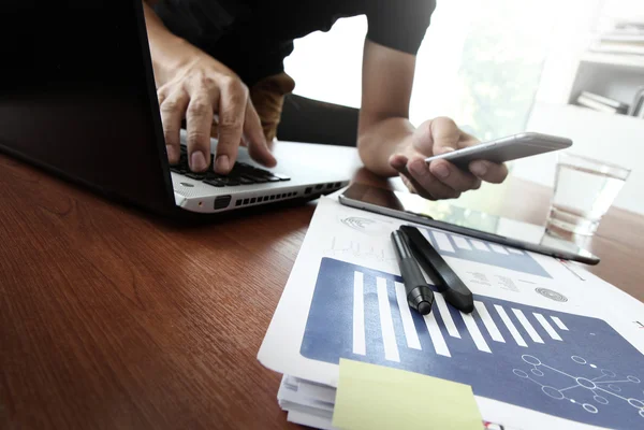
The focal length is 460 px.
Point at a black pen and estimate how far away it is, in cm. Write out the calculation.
Pixel: (412, 275)
Endpoints: (395, 231), (426, 314)
Size in the image = √((426 − 395)² + (314 − 231)²) = 89 px
Actual size ≈ 7.0 cm
Depth = focal length × actual size / size in the image = 460 × 7.0 / 89 = 36.2 cm
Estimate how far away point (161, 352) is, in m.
0.291
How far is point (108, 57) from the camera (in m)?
0.367
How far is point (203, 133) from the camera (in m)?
0.514
